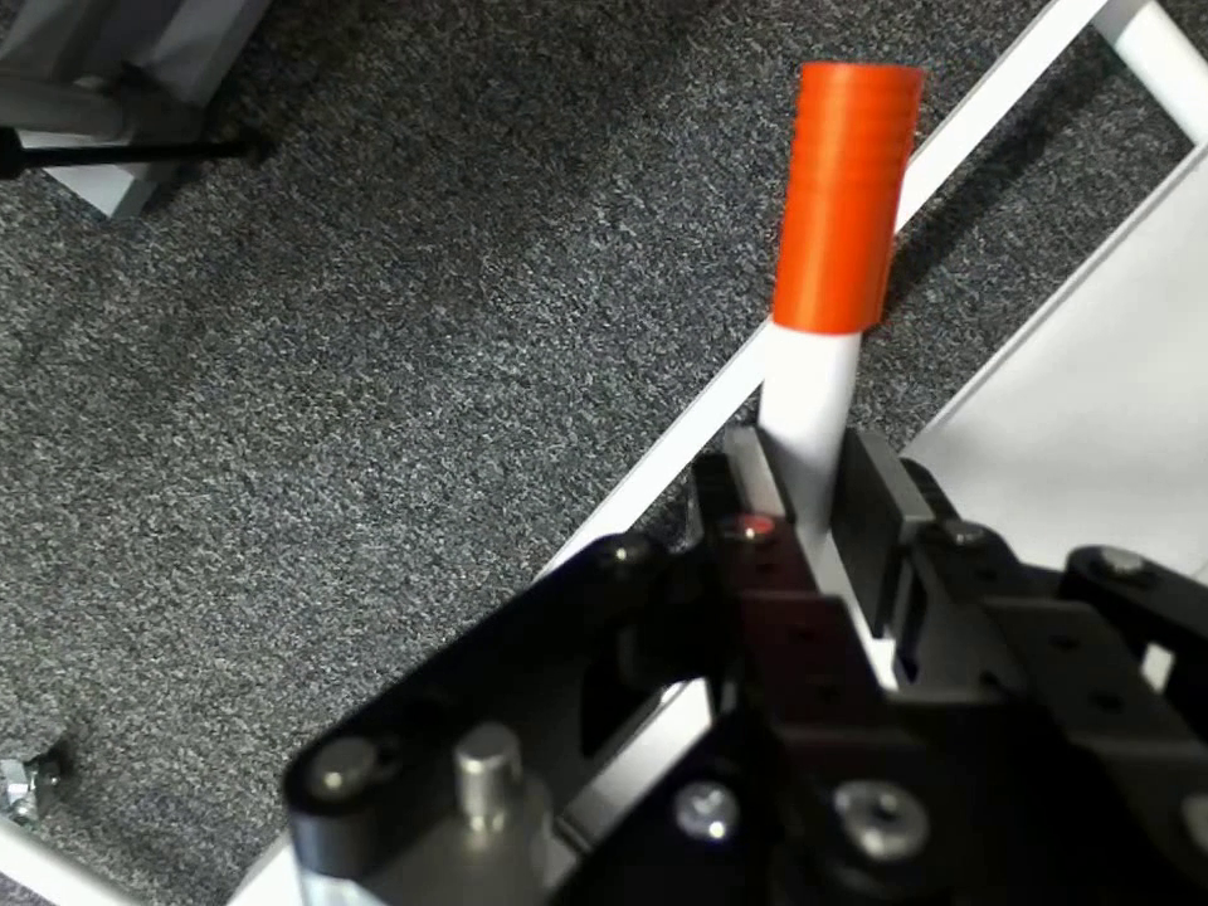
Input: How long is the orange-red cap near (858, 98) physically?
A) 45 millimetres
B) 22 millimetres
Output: A
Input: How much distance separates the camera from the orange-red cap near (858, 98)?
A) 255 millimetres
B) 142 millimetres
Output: B
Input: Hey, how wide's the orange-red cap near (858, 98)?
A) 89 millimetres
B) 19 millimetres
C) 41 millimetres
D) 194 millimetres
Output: B
